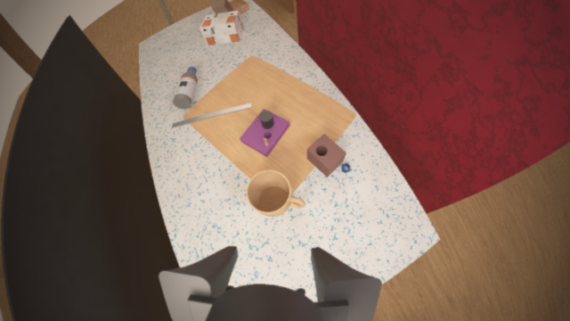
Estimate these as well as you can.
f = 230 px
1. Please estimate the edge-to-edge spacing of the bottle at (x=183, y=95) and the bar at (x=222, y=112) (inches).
1.5 inches
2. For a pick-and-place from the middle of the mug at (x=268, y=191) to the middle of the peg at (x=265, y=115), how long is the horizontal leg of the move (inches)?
7.2 inches
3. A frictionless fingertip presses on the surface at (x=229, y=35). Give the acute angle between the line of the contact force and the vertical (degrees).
90 deg
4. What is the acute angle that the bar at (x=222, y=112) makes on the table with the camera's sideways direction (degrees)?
11 deg
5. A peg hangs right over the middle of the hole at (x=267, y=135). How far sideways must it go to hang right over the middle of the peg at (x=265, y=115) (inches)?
1.3 inches
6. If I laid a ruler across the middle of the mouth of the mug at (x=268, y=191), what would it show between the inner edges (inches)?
3.0 inches
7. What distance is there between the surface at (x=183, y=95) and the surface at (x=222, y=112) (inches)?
4.8 inches
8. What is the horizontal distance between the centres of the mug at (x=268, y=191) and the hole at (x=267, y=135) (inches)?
6.0 inches
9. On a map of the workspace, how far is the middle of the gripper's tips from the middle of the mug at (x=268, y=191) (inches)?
4.5 inches
